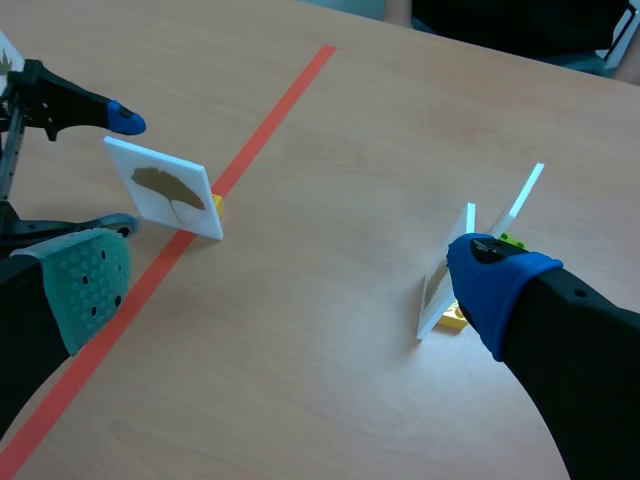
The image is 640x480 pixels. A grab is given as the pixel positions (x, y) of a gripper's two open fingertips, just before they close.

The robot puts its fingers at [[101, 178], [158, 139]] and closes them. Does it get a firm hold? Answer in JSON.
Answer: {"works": false, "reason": "blocked"}

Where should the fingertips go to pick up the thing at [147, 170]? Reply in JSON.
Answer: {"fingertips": [[119, 193], [176, 153]]}

